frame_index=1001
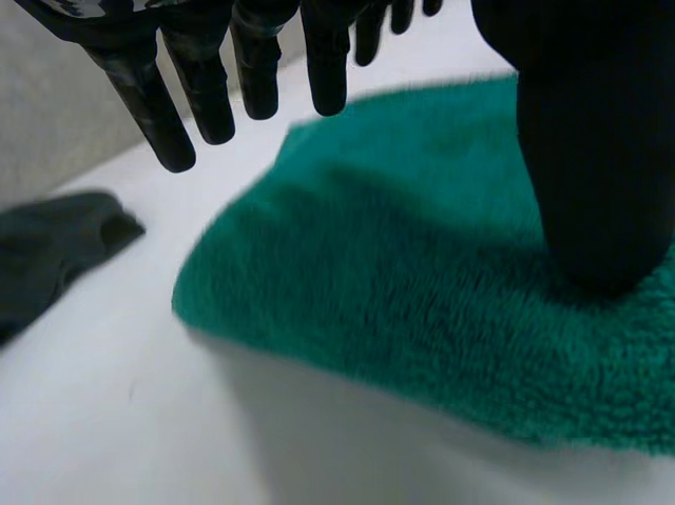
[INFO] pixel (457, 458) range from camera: 137 mm
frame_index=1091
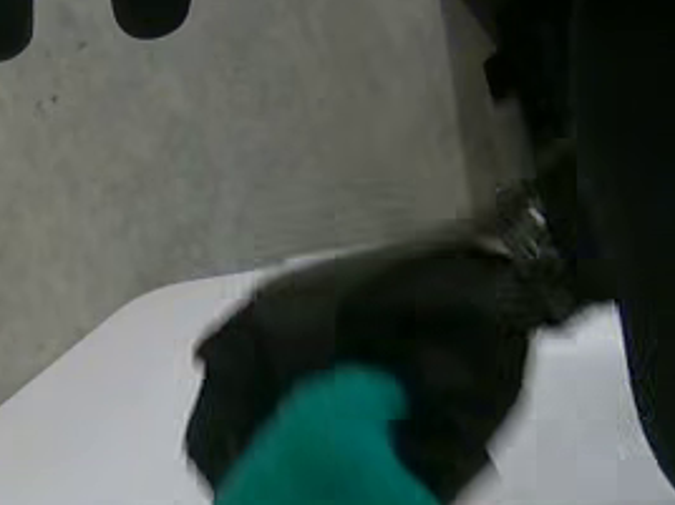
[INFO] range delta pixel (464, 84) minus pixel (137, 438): 1167 mm
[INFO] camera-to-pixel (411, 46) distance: 1648 mm
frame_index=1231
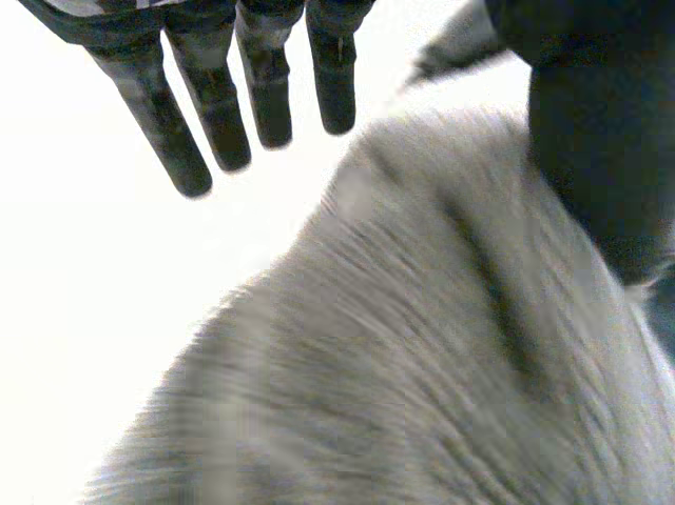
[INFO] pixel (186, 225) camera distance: 708 mm
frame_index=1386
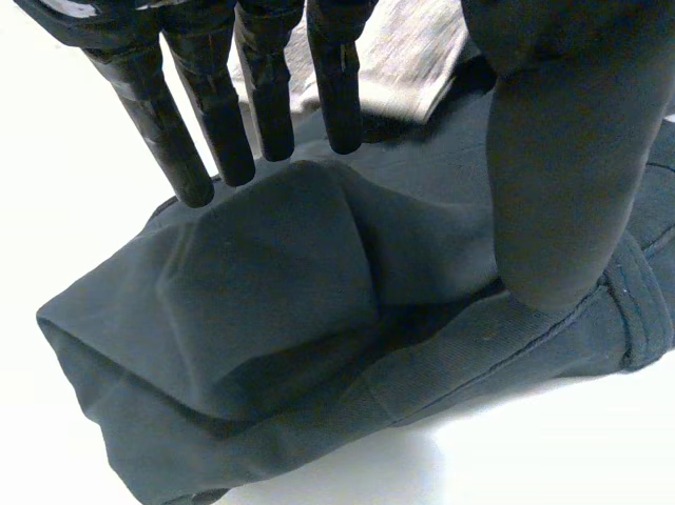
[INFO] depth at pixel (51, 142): 590 mm
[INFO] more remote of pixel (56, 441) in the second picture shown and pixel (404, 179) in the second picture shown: pixel (404, 179) in the second picture shown
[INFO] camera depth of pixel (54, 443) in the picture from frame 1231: 486 mm
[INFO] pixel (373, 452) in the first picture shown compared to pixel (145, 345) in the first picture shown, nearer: pixel (373, 452) in the first picture shown
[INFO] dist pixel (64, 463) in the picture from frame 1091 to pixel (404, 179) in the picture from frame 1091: 992 mm
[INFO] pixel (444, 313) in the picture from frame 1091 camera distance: 309 mm
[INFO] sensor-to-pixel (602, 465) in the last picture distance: 245 mm
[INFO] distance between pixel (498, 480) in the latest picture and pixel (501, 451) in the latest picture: 17 mm
